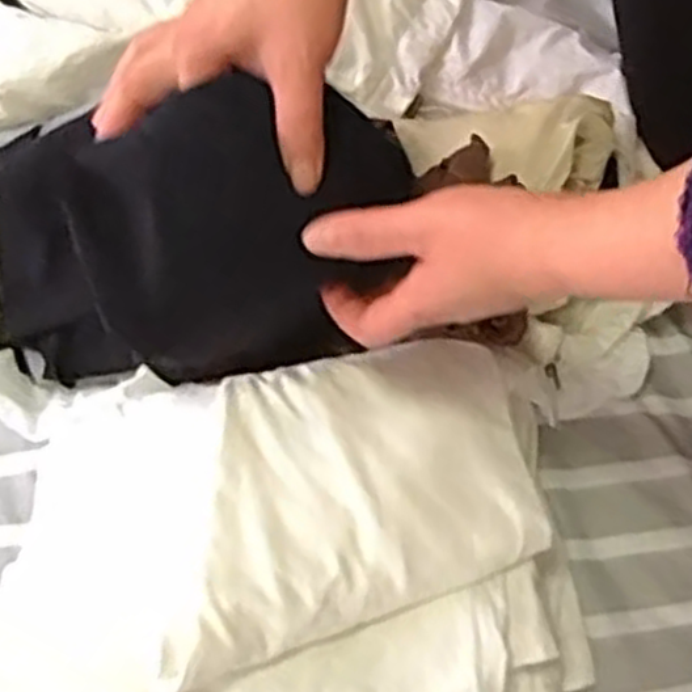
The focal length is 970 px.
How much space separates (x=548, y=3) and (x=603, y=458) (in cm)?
31.8

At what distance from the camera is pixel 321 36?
42.7 cm

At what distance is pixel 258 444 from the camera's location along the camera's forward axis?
0.51 m

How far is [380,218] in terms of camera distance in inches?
16.57

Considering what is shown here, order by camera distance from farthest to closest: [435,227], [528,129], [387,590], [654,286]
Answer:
[528,129], [387,590], [435,227], [654,286]

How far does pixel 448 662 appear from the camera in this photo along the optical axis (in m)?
0.50

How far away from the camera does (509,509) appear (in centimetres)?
52.8

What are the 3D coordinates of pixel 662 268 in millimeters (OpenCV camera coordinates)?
(116, -28, 343)

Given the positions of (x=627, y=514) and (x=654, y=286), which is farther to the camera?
(x=627, y=514)

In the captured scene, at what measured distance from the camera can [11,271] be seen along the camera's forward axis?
631 mm

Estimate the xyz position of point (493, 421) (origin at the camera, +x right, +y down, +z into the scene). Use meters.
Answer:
(0.083, 0.042, 0.546)

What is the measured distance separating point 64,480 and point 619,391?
33.3cm

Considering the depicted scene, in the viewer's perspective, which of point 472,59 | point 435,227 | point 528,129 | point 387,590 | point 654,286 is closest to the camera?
point 654,286

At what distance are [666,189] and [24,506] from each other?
17.79 inches

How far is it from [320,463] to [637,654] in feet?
0.76

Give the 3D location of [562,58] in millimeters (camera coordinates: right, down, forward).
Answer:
(147, -196, 634)

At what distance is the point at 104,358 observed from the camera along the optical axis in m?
0.65

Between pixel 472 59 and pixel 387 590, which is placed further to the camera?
pixel 472 59

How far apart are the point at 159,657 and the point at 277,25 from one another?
287mm

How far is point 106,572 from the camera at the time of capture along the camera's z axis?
536mm

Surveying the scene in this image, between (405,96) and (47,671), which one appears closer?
(47,671)

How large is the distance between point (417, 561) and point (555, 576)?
112 millimetres

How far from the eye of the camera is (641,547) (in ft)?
1.96
